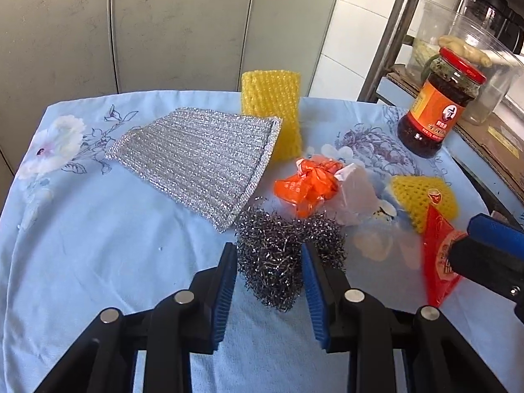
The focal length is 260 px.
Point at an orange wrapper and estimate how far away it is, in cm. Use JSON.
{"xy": [314, 183], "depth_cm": 16.4}
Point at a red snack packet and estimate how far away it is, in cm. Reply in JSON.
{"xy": [440, 234], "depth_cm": 17.0}
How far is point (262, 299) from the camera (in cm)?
12.0
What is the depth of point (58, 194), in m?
0.15
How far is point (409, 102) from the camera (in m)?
0.36
